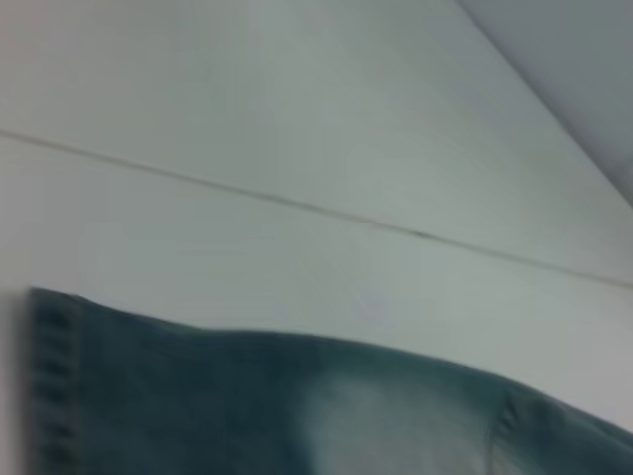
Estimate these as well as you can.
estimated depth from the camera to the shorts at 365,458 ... 39.5 centimetres
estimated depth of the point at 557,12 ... 112.1 centimetres
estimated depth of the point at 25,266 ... 35.5 centimetres
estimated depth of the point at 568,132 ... 109.3 centimetres
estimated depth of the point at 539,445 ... 48.3 centimetres
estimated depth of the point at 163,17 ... 60.4 centimetres
